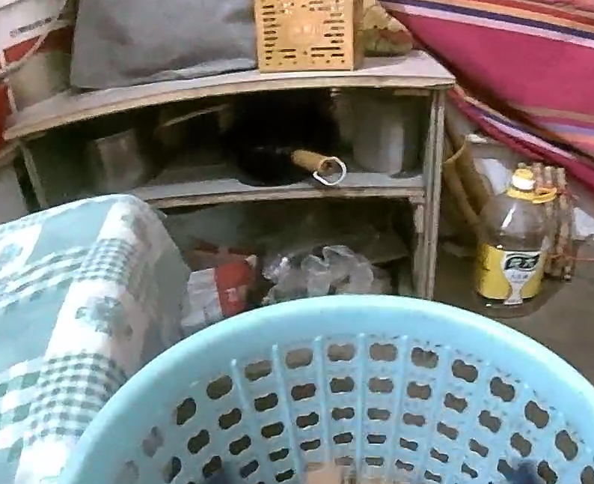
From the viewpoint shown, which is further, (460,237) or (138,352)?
(460,237)

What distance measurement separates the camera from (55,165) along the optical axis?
0.833 metres

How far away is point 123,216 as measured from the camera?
43.0cm

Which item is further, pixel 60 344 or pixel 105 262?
pixel 105 262

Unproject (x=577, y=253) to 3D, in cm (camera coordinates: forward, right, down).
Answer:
(117.2, 81.2, 0.2)

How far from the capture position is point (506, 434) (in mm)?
213

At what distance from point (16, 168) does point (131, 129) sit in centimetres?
23.7

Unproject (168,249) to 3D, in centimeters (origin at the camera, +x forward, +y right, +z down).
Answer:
(47.7, -13.6, 0.4)

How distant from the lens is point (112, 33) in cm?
78.9

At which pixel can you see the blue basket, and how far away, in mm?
(368, 330), 241 mm

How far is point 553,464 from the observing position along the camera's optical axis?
0.183m

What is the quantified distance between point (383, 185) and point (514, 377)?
1.866 ft

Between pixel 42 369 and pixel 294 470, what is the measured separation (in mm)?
177

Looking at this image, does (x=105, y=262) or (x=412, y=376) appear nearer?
(x=412, y=376)

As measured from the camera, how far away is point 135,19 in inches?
28.74

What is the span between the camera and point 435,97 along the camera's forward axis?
2.069 ft

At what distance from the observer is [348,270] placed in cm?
89.2

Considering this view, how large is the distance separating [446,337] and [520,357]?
1.61 inches
